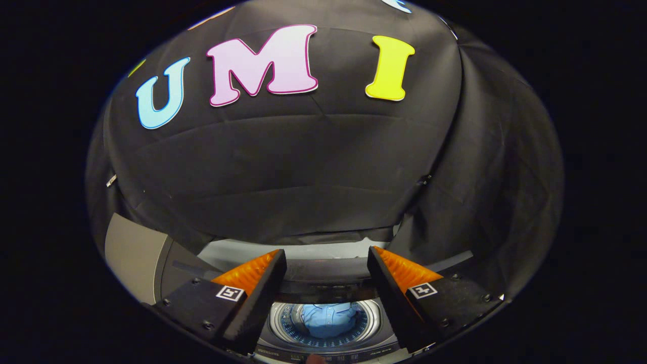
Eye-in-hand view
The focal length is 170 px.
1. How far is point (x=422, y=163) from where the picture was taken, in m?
0.662 meters
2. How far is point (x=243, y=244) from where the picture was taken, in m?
1.039 meters
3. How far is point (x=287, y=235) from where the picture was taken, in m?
0.956 meters
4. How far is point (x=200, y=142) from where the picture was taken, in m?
0.460 meters
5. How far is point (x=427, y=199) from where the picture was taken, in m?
0.738 meters
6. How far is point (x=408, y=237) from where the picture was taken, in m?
0.889 meters
